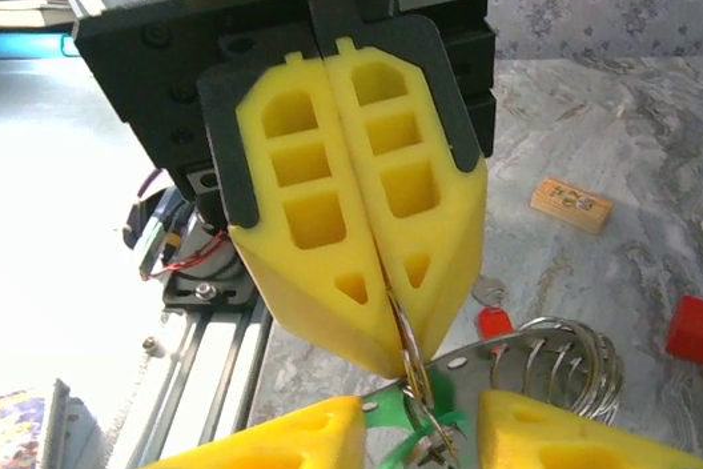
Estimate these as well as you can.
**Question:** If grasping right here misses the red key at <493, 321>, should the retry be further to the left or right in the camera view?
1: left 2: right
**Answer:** 2

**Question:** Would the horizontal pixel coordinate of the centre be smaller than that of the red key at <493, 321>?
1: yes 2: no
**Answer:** 1

